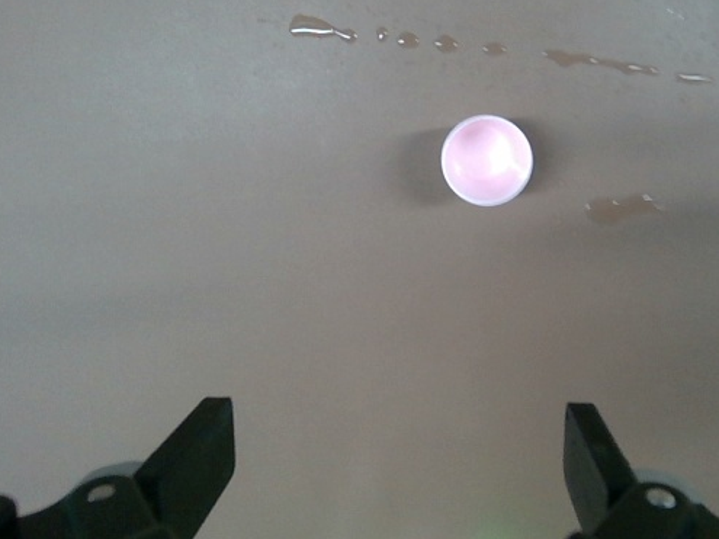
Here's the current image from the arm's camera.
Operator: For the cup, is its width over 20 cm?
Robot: no
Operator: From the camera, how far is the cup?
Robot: ~53.2 cm
